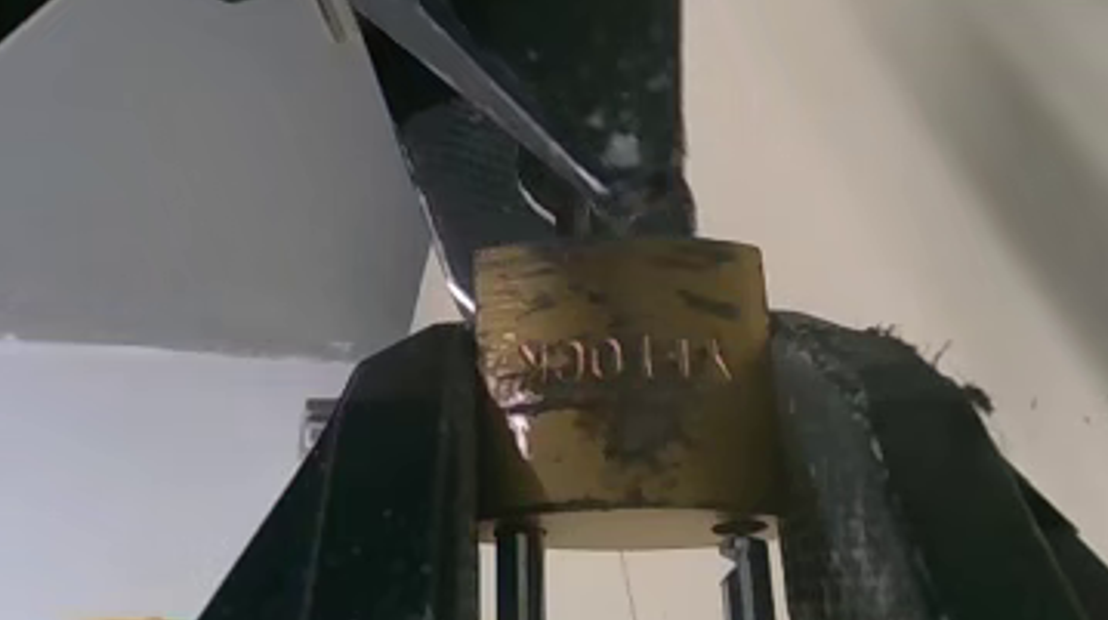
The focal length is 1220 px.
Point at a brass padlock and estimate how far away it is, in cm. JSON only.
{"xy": [624, 350], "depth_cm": 9.0}
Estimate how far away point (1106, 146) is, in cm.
18.8
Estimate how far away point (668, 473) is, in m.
0.087
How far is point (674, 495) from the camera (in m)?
0.086
